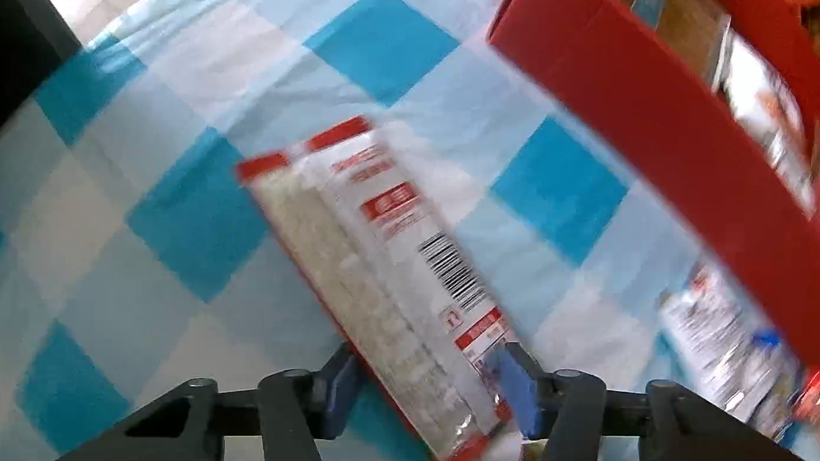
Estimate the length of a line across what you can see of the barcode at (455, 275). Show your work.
Real span ≈ 3.3 cm
Opposite edges: (429, 238), (476, 304)
Apparent span = √((476 - 429)² + (304 - 238)²) = 81 px
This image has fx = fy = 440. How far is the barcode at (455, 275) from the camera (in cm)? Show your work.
Distance = focal length · real span / apparent span = 440 · 3.3 / 81 = 17.9 cm
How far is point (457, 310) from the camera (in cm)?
17.6
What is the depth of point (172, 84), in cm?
17.5
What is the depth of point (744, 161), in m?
0.16
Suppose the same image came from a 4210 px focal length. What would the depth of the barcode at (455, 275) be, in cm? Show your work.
Distance = focal length · real span / apparent span = 4210 · 3.3 / 81 = 171.5 cm
